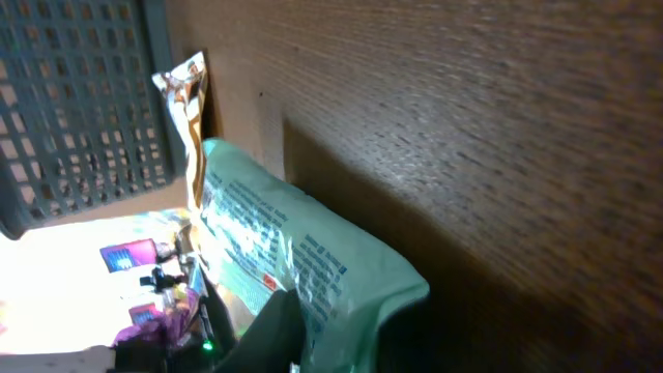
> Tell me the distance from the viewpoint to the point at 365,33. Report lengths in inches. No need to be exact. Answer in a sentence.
From the viewpoint of this photo, the point at 365,33 is 3in away.
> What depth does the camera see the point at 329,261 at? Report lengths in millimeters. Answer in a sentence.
In camera coordinates, the point at 329,261 has a depth of 79mm.
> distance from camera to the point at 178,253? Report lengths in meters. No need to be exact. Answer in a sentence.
The z-distance from the camera to the point at 178,253 is 2.39m.
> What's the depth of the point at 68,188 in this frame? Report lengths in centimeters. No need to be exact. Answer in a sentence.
The camera sees the point at 68,188 at a depth of 53cm.
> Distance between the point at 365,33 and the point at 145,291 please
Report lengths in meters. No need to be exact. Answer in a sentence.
The point at 365,33 and the point at 145,291 are 2.48m apart.
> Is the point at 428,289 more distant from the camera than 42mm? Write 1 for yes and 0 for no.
1
